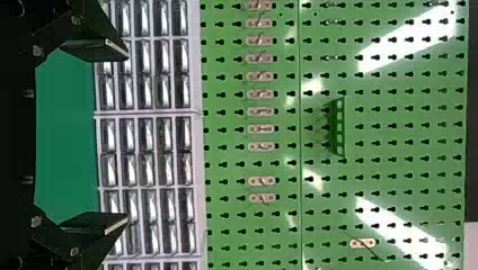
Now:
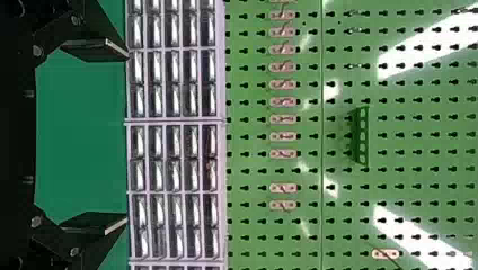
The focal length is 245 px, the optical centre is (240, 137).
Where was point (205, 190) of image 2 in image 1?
[181, 185]
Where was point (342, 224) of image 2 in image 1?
[321, 215]
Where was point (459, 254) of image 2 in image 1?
[431, 240]
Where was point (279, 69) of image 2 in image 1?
[255, 60]
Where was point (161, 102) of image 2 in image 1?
[132, 94]
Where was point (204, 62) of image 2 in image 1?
[177, 52]
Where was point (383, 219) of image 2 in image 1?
[360, 209]
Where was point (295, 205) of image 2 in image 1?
[275, 197]
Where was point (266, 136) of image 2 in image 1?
[244, 129]
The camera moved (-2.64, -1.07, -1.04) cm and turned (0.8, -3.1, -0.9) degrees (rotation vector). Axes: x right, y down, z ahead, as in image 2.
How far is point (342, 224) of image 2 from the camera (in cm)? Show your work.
In image 1: (321, 215)
Lens distortion: small
Without the rotation = (321, 215) rotated by (-0.8, 3.1, 0.9) degrees = (335, 222)
Disparity in x = 335 - 342 = -7 px, too small to triangulate
Depth ≈ 70.1 cm
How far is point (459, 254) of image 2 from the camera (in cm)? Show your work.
In image 1: (431, 240)
Lens distortion: small
Without the rotation = (431, 240) rotated by (-0.8, 3.1, 0.9) degrees = (453, 252)
Disparity in x = 453 - 459 = -6 px, too small to triangulate
Depth ≈ 69.0 cm
